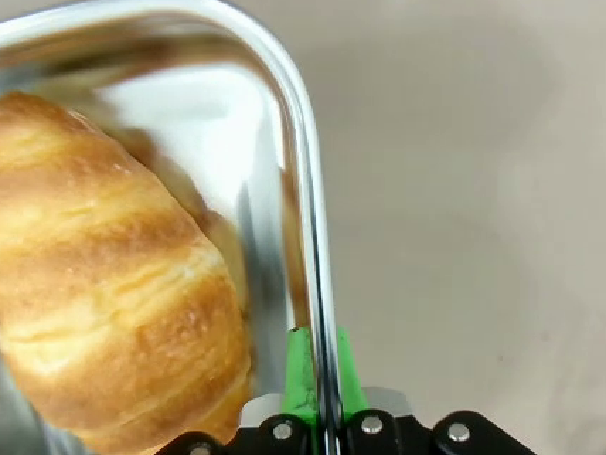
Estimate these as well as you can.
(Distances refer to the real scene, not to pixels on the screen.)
What's the as-the-crow-flies distance from the point at 496,21 to the point at 531,78? Looks like 3 cm.
how much farther is the point at 526,112 compared to the point at 108,67 3 cm farther.
What distance is the point at 375,194 from the camera at? The point at 375,194 sits about 22 cm away.
